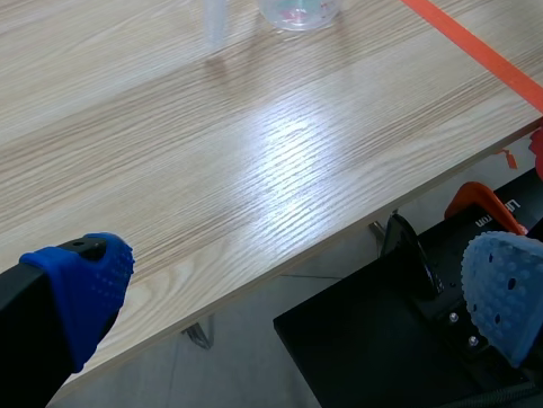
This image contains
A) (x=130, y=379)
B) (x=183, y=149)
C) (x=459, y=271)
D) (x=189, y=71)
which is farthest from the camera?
(x=130, y=379)

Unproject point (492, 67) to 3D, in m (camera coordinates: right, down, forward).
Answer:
(0.178, -0.110, 0.367)

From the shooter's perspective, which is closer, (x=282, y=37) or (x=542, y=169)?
(x=542, y=169)

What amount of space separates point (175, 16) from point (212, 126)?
14.3cm

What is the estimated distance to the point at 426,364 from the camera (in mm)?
455

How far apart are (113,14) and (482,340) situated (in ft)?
1.607

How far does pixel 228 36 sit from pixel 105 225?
0.672ft

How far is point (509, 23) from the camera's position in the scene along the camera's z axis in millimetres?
394

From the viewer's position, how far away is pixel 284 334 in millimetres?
491

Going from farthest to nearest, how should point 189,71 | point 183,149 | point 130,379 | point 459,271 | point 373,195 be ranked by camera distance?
point 130,379
point 459,271
point 189,71
point 183,149
point 373,195

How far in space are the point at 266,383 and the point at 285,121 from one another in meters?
0.742

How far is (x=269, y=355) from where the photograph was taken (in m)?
0.963

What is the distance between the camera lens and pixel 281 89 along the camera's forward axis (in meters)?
0.362

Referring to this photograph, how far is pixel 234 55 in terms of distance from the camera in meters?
0.386

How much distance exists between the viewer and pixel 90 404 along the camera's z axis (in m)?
0.926

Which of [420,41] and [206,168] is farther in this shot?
[420,41]

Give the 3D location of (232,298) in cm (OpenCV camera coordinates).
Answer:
(-2.5, 6.0, 27.8)

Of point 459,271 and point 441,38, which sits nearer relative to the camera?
point 441,38

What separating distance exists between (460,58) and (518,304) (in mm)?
330

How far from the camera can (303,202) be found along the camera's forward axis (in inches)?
11.99

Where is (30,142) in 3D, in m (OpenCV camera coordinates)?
(-0.188, -0.048, 0.344)

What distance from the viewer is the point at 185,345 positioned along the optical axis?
0.984 metres

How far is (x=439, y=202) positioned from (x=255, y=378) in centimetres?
59.2
